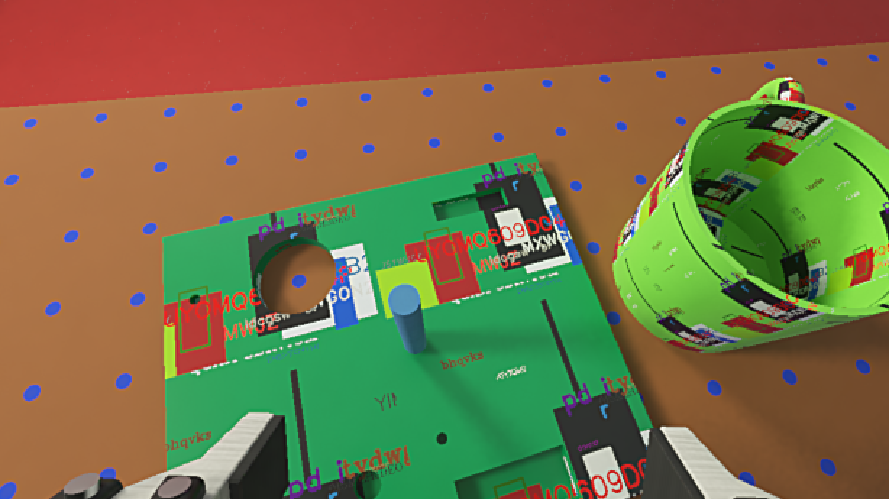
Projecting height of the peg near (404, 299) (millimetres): 65
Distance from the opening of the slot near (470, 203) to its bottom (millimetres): 5
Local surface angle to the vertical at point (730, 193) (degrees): 3
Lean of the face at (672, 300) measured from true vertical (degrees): 3
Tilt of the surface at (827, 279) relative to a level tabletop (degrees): 88
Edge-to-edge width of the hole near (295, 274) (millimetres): 37
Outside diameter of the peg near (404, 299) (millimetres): 10
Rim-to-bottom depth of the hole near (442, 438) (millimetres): 5
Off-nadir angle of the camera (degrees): 23
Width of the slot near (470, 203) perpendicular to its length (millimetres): 11
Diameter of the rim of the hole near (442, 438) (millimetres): 4
